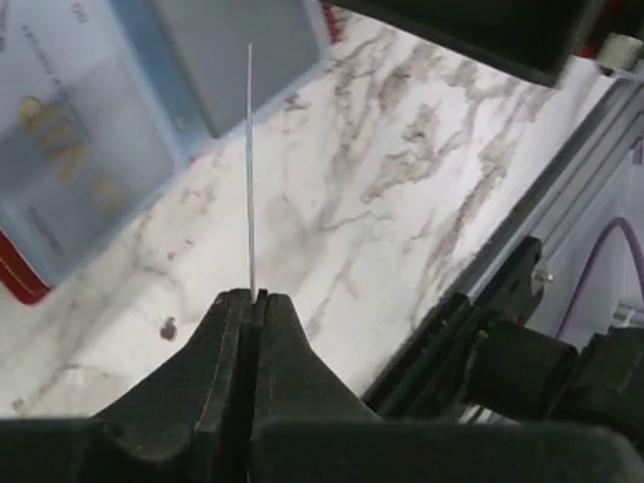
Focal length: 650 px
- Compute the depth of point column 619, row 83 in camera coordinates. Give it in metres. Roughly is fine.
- 0.57 m
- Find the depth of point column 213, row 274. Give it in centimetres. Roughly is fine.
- 26 cm
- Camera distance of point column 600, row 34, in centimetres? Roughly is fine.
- 18 cm
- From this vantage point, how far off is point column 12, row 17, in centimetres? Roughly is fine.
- 16 cm
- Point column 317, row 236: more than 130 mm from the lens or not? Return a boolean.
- True
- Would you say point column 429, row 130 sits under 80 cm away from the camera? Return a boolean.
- True
